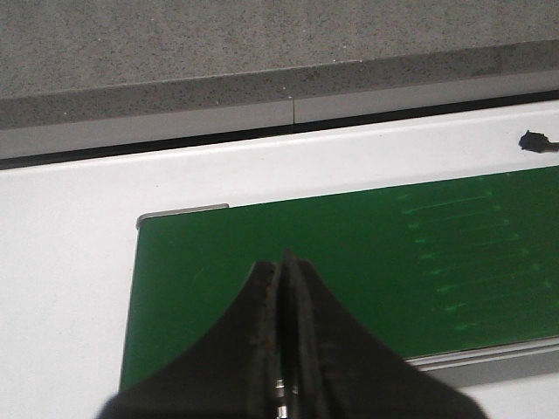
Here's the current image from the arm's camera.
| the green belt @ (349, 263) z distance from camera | 0.33 metres |
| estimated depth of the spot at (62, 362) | 0.35 metres |
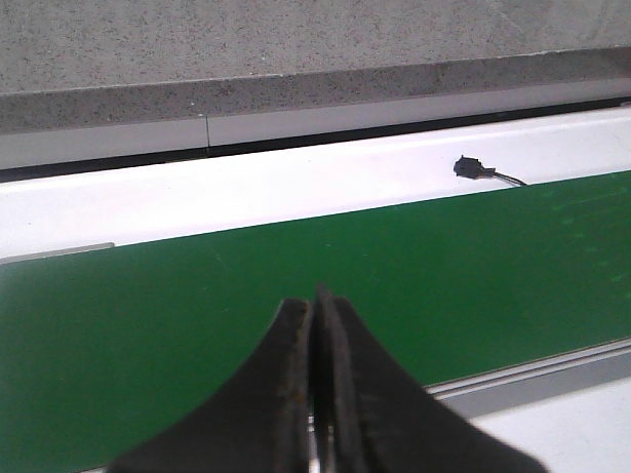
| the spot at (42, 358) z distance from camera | 0.30 metres |
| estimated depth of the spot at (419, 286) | 0.35 metres |
